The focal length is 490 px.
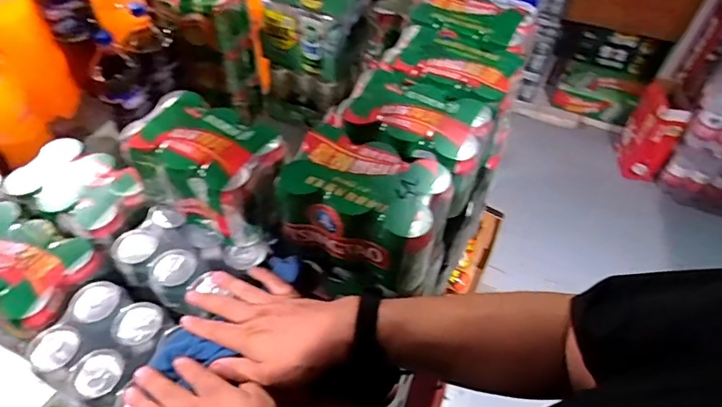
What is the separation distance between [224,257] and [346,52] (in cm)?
69.8

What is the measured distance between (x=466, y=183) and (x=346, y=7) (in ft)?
2.073

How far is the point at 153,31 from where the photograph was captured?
1.094m

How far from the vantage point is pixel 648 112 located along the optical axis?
2.397 m

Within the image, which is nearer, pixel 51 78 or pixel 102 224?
pixel 102 224

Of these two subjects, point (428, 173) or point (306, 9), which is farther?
point (306, 9)

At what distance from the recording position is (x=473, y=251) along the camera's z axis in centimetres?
172.5

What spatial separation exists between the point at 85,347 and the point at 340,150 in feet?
1.250

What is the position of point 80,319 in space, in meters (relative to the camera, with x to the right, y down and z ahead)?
(-0.340, 0.141, 0.595)

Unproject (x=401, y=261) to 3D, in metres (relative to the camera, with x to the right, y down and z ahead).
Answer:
(0.045, 0.065, 0.549)

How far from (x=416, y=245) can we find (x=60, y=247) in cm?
47.4

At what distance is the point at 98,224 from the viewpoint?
67.2 centimetres

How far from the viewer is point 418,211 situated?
548 millimetres

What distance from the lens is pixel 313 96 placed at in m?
1.267

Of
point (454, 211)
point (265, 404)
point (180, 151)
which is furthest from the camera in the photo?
point (454, 211)

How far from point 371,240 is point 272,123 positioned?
90.1 cm

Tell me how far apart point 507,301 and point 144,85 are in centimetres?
100.1

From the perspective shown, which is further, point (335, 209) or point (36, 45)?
point (36, 45)

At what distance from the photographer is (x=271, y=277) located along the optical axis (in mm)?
594

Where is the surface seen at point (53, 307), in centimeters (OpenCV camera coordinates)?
(-38.0, 12.8, 60.5)

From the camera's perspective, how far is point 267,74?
127.0 centimetres

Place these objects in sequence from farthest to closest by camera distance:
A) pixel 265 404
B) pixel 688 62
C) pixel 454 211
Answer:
pixel 688 62
pixel 454 211
pixel 265 404

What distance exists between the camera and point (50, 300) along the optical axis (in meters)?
0.602
